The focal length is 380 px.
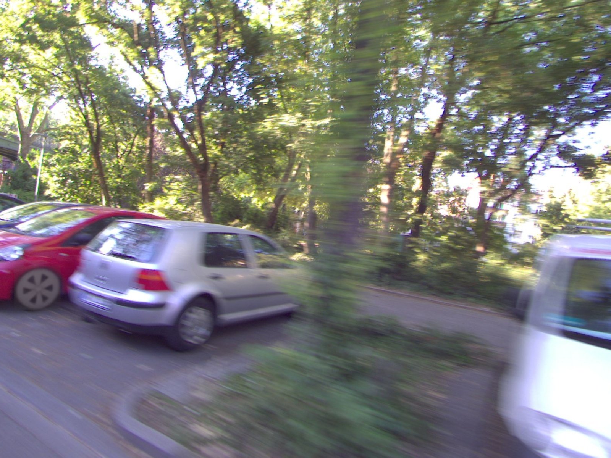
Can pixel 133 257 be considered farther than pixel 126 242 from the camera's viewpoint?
No

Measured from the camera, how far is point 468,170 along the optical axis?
13043mm

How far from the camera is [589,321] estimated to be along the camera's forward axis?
3.28 m

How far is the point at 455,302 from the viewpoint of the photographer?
9.45 metres

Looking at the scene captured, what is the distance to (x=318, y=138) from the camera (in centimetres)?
274

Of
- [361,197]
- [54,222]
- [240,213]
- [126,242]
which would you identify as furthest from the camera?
[240,213]

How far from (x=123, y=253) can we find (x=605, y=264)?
4397mm

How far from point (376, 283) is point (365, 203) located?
327 inches

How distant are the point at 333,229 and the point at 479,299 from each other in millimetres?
8130

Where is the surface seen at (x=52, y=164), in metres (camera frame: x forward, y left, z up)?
(26.24, 17.54, 4.29)

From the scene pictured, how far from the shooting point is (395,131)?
2.66 meters

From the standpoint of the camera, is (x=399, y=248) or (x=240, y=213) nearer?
(x=399, y=248)

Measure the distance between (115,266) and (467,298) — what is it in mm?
8413

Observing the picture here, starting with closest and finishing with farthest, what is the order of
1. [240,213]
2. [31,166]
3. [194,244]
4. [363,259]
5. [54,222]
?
[363,259], [194,244], [54,222], [240,213], [31,166]

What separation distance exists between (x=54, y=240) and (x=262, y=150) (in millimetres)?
14947

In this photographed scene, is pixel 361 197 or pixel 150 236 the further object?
pixel 150 236

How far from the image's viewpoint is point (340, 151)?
2.31m

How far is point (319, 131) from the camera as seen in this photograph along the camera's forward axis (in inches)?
107

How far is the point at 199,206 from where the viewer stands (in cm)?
1774

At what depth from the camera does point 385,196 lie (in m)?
11.1

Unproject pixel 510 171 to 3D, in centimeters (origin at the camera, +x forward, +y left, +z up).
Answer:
(1154, -626, 168)

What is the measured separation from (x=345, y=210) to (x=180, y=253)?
2.24 metres

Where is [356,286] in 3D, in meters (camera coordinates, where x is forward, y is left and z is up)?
(2.55, -0.35, -0.38)
